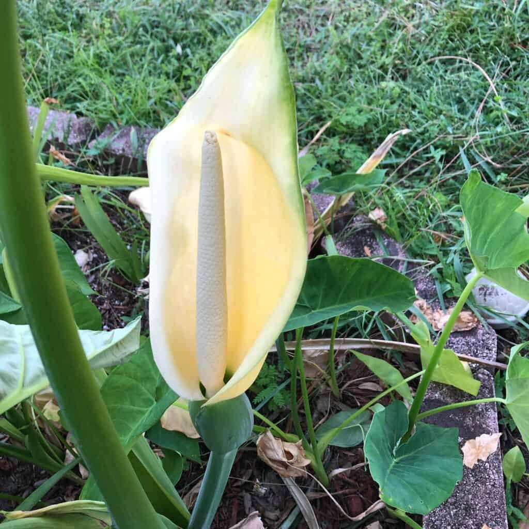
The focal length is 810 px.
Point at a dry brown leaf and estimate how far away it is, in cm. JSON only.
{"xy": [444, 317], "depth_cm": 78.4}
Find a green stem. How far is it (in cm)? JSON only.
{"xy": [437, 356], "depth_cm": 59.9}
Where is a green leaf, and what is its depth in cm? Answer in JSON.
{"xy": [348, 289], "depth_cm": 59.0}
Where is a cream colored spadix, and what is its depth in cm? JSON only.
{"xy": [213, 270], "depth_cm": 45.2}
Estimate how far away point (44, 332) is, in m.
0.364
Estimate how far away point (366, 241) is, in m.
0.865
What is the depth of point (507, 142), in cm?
98.3
